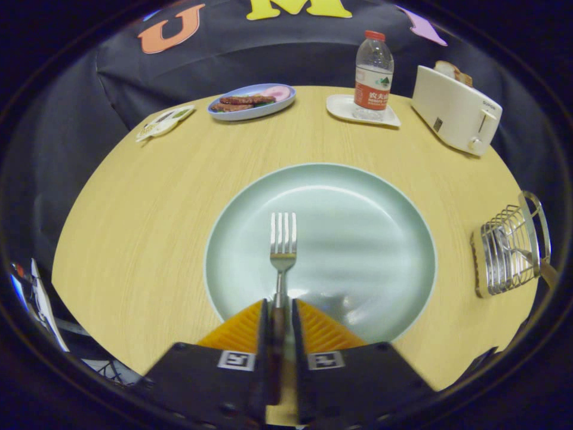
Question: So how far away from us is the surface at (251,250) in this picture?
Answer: 0.167 m.

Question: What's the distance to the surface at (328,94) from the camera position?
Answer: 0.394 m.

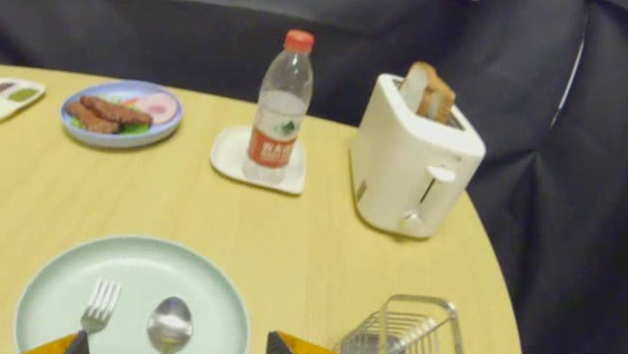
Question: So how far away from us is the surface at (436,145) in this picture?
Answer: 0.399 m.

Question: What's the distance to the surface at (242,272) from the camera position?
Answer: 0.349 m.

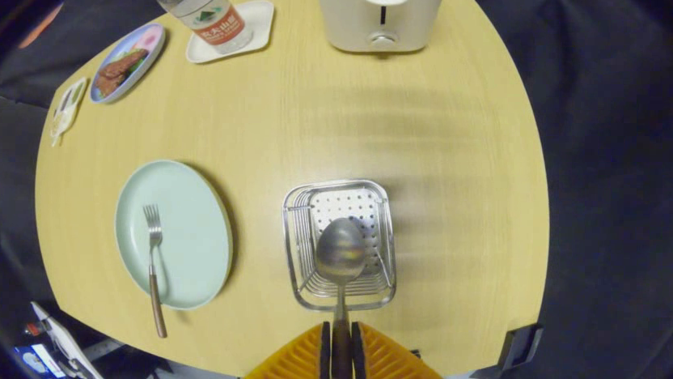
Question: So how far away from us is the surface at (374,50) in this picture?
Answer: 0.268 m.

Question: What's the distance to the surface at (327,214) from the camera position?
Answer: 0.266 m.

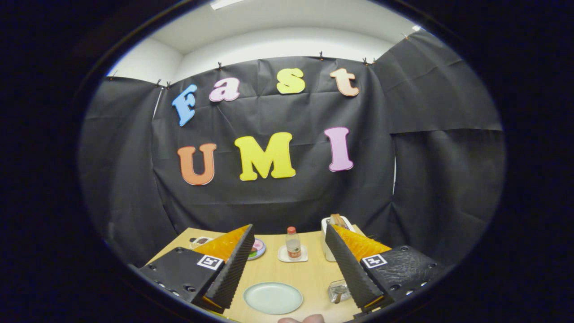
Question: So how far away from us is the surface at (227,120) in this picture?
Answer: 0.835 m.

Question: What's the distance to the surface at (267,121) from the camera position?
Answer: 0.853 m.

